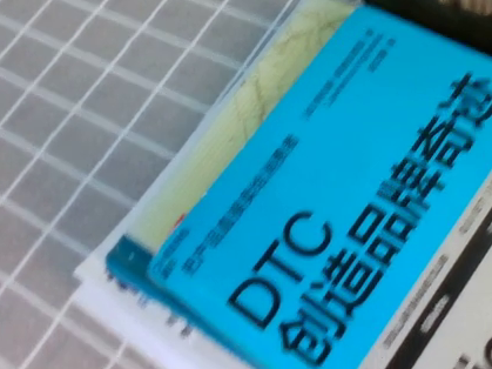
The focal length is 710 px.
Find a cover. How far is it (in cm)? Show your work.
Position in the image: (309, 241)
Edge pixels: (231, 345), (452, 43)
Apparent span = √((452 − 231)² + (345 − 43)²) = 374 px
Physical span ≈ 17.3 cm
Distance from the camera = focal length × physical span ÷ apparent span = 710 × 17.3 ÷ 374 = 32.8 cm
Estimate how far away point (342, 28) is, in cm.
37.1
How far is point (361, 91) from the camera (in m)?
0.350
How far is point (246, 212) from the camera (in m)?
0.332
